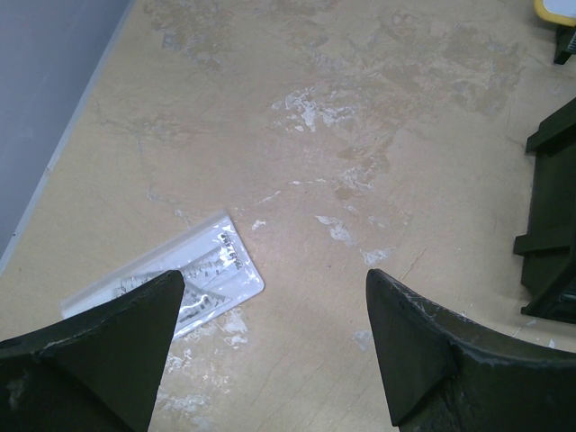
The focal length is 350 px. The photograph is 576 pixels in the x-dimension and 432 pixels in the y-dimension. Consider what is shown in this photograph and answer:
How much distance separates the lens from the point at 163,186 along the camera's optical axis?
33.4cm

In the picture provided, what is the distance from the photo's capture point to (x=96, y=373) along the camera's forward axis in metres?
0.081

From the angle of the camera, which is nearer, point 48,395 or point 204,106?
point 48,395

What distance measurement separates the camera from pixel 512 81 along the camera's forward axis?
0.320 meters

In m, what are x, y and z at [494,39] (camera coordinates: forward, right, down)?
(0.328, 0.192, -0.171)

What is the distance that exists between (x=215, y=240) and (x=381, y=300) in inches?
8.58

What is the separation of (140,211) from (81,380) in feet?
0.914

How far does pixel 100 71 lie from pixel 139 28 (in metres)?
0.062

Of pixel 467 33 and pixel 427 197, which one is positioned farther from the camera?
pixel 467 33

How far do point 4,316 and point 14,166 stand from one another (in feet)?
0.475

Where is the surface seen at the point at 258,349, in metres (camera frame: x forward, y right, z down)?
(0.301, -0.029, 0.112)

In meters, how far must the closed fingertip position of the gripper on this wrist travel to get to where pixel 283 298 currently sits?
0.164

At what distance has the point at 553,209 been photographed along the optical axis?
259 mm

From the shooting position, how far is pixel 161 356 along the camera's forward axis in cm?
12.3

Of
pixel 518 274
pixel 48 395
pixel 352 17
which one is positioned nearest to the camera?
pixel 48 395

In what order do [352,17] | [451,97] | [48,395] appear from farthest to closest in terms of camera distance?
[352,17] > [451,97] > [48,395]

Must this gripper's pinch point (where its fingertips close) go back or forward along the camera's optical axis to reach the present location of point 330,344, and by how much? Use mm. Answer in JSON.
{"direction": "forward", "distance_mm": 148}

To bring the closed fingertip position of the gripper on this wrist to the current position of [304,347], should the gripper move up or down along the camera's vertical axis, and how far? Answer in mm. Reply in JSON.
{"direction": "down", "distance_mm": 85}

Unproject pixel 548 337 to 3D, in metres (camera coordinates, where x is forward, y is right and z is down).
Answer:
(0.282, 0.209, 0.097)

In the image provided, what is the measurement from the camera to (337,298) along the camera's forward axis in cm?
30.2

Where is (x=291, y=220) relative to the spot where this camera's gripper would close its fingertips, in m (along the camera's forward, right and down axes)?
(0.169, 0.007, -0.023)

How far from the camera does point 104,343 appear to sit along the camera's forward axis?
8.4 cm

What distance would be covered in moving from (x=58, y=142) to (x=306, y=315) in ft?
1.060

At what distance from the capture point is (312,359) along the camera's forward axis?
295mm

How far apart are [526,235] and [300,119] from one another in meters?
0.217

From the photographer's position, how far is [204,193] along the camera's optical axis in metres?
0.329

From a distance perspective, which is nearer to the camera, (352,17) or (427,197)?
(427,197)
